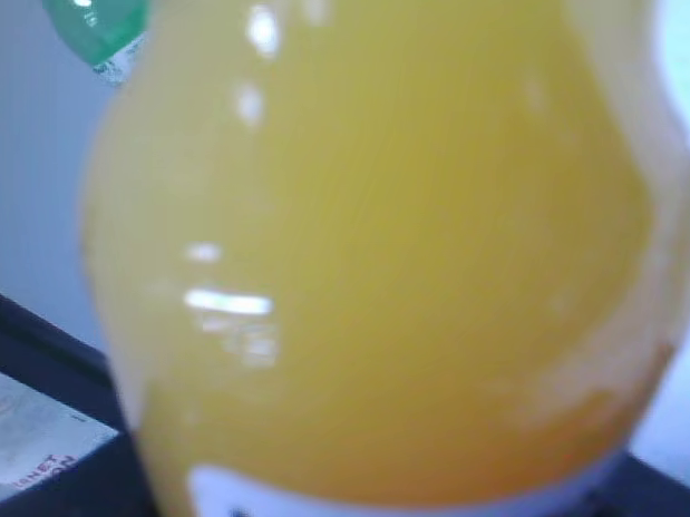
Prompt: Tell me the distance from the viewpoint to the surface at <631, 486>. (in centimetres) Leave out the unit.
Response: 7.0

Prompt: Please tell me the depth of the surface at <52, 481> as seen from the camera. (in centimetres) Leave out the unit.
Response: 7.1

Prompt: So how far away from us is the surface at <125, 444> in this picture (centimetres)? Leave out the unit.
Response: 8.1

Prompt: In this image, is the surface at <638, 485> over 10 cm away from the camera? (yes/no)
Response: No

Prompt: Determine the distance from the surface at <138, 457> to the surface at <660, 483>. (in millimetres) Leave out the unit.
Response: 69

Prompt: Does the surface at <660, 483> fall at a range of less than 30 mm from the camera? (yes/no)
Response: No

